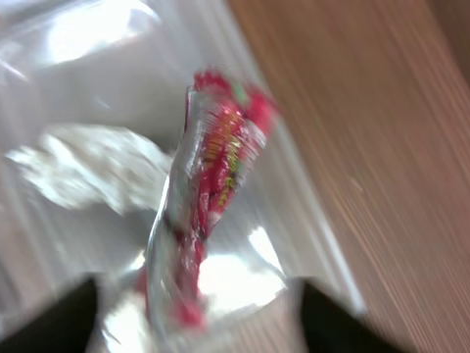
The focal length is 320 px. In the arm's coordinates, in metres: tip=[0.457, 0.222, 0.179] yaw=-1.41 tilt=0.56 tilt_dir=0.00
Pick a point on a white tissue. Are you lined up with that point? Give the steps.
White tissue: pixel (96, 165)
Going straight down, the gripper lands at: (178, 235)
Error right in the image: about -0.063 m
Error up in the image: about 0.055 m
Image right, in the arm's axes = (cos(yaw), sin(yaw)) = (cos(-1.41), sin(-1.41)) = (0.160, -0.987)
Image up, in the arm's axes = (-sin(yaw), cos(yaw)) = (0.987, 0.160)
Move = error right * image right + error up * image up = -0.063 * (0.160, -0.987) + 0.055 * (0.987, 0.160) = (0.044, 0.071) m
Target = tip + move = (0.457, 0.222) + (0.044, 0.071) = (0.501, 0.293) m
Distance to move = sqrt(0.044^2 + 0.071^2) = 0.084 m
Lined up (within 0.02 m)? 0.084 >= 0.02, so no
